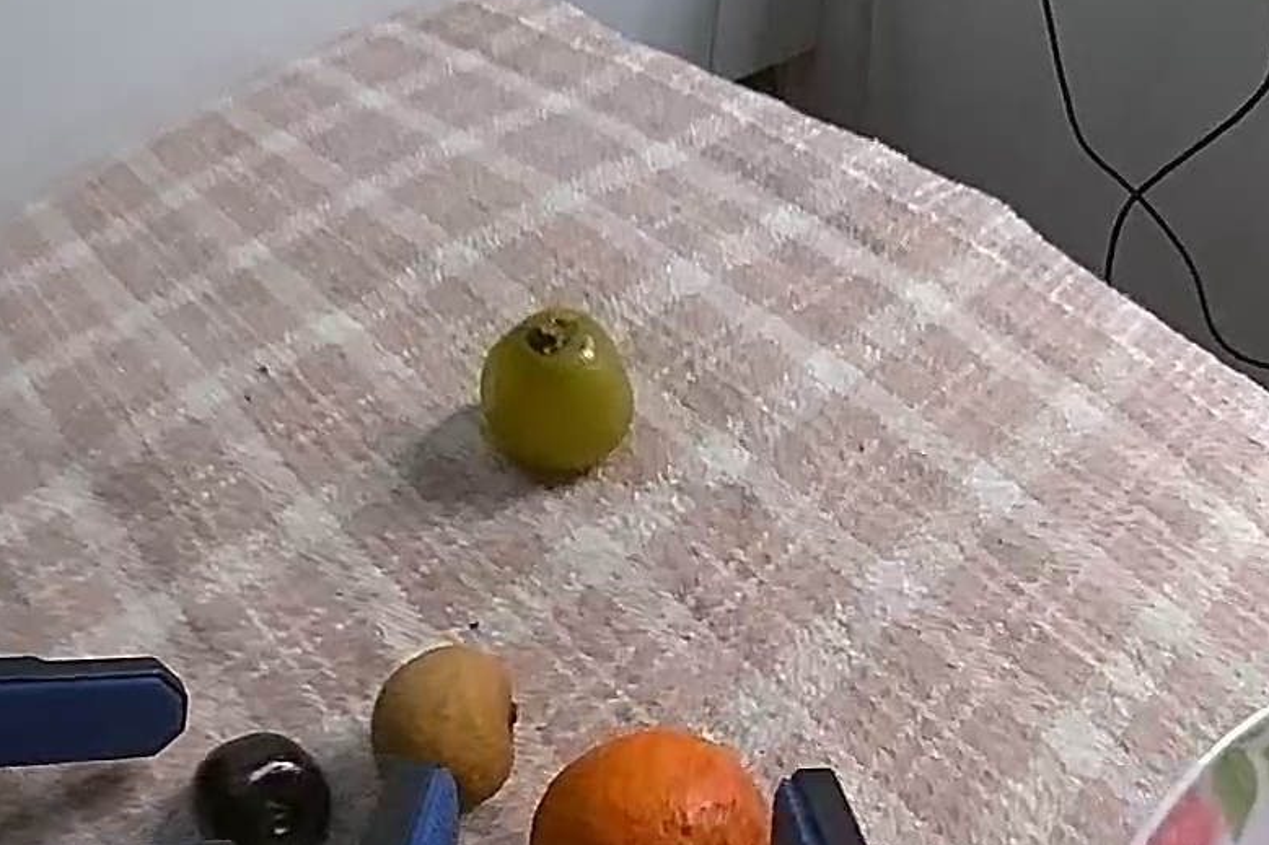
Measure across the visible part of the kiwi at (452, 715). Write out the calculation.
Actual size ≈ 2.4 cm
Edges: (390, 677), (514, 754)
Apparent size = √((514 − 390)² + (754 − 677)²) = 146 px
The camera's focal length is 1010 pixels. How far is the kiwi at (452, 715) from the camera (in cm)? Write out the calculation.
Distance from the camera = focal length × actual size ÷ apparent size = 1010 × 2.4 ÷ 146 = 16.6 cm
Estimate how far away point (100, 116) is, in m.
0.326
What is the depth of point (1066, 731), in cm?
17.5
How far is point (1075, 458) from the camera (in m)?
0.216
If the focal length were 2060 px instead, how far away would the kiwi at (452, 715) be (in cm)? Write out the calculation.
Distance from the camera = focal length × actual size ÷ apparent size = 2060 × 2.4 ÷ 146 = 33.9 cm
